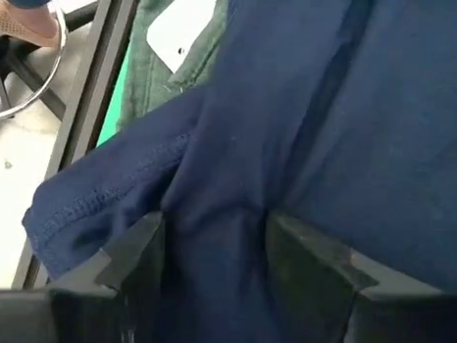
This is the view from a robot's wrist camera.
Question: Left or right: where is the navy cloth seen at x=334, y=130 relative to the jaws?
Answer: Right

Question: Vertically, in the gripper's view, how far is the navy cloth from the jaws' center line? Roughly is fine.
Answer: 36mm up

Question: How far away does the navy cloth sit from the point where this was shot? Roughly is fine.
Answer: ~92mm

